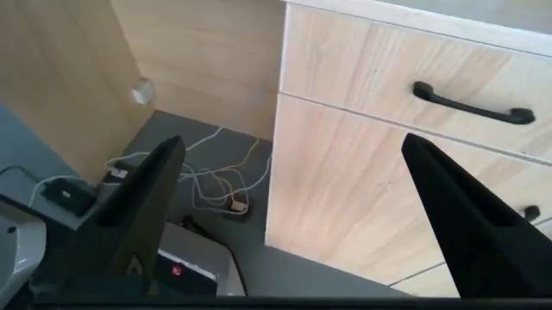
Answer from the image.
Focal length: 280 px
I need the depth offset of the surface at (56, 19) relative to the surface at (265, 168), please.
-361 mm, approximately.
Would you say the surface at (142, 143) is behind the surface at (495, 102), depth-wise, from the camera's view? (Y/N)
Y
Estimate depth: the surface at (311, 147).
Close to 518 mm.
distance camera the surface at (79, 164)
That's 1122 mm.
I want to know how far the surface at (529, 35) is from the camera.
The camera is 272 mm from the surface at (529, 35).
